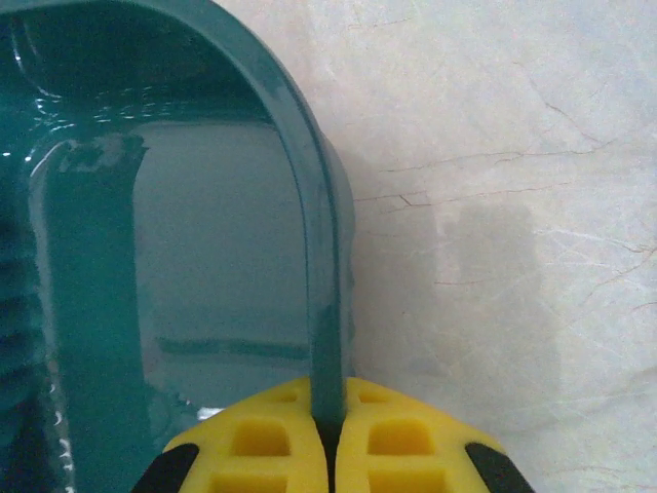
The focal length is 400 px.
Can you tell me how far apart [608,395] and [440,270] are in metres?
0.063

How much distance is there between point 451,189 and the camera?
0.455ft

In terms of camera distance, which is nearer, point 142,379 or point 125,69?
point 125,69

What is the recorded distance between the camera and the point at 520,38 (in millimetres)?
130

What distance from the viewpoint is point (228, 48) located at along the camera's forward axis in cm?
7.7

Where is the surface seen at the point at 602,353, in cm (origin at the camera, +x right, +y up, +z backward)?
(8.6, -3.3, -12.4)

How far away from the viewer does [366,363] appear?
0.150 meters

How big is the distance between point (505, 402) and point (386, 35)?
135 millimetres

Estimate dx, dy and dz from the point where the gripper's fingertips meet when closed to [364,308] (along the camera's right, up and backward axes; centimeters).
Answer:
(1.4, 1.3, -5.7)

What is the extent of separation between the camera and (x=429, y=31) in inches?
5.51

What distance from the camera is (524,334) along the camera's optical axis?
0.131 m

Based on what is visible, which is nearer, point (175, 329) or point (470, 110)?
point (470, 110)

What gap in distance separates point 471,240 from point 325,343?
0.081 metres

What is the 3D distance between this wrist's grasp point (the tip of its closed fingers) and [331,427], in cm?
2.2

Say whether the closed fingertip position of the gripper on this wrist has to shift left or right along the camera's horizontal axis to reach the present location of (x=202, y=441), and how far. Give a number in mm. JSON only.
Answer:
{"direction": "left", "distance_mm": 21}

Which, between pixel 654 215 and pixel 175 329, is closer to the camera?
pixel 654 215

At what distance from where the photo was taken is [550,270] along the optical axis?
0.421 ft

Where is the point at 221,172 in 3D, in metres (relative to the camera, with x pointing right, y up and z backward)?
(-0.039, 0.029, -0.153)

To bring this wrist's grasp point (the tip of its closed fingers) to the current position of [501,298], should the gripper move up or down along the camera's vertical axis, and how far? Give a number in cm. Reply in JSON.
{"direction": "up", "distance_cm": 1.8}

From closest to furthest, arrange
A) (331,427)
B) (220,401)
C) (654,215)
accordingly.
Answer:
(331,427)
(654,215)
(220,401)

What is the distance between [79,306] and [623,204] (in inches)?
8.26

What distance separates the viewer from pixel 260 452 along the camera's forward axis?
72 millimetres

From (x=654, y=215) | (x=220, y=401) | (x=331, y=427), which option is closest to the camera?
(x=331, y=427)

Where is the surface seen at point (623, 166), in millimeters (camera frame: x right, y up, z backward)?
(91, 25, -121)

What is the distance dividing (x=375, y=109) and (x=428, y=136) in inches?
0.87

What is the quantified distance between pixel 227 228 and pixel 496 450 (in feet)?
0.393

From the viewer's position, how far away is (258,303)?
154mm
